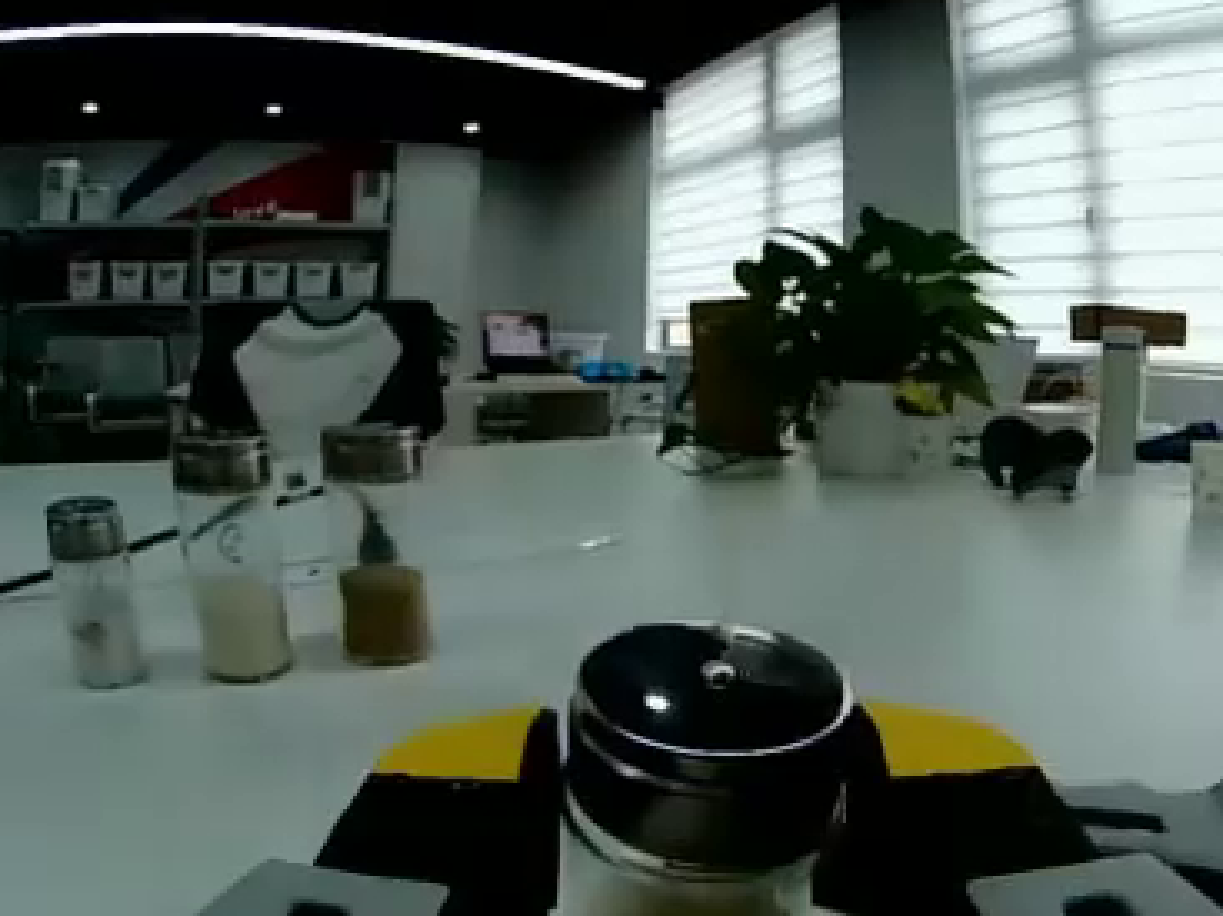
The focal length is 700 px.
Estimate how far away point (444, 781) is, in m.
0.08
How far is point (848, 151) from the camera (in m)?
3.04
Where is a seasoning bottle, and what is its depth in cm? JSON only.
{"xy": [224, 474], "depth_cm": 26.7}
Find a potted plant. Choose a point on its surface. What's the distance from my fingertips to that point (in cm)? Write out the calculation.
Where the fingertips would meet: pixel (696, 672), depth ≈ 12.4 cm
Potted plant: pixel (881, 311), depth ≈ 89.2 cm
Forward = object depth - fingertip depth = 89.2 - 12.4 = 76.8 cm
Right of the fingertips ≈ 22.7 cm
Down from the fingertips ≈ -16.9 cm
Straight-line distance = sqrt(forward^2 + right^2 + down^2) = sqrt(76.8^2 + 22.7^2 + (-16.9)^2) = 81.8 cm
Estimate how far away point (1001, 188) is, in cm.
243.7
